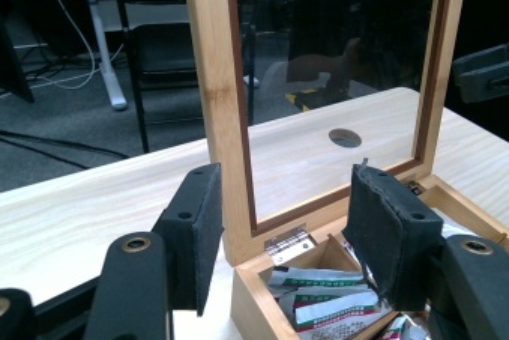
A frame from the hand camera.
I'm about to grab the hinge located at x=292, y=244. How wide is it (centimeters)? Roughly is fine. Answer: 2
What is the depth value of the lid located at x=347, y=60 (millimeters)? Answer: 231
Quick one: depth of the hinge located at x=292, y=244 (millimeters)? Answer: 247
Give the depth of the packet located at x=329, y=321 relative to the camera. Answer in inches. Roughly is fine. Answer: 8
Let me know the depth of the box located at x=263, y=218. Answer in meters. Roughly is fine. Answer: 0.24
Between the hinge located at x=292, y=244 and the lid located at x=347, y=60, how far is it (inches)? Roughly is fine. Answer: 5
